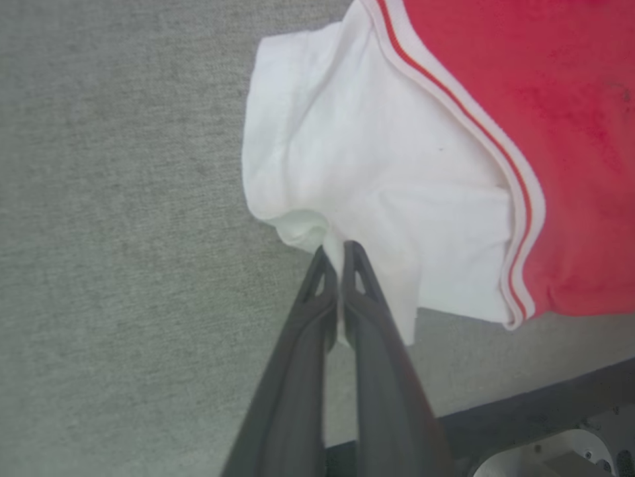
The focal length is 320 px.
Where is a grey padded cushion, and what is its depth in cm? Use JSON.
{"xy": [116, 285], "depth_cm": 12.1}
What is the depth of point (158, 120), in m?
0.12
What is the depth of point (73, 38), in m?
0.12
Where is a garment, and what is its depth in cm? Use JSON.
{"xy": [370, 171], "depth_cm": 13.5}
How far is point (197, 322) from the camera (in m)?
0.13
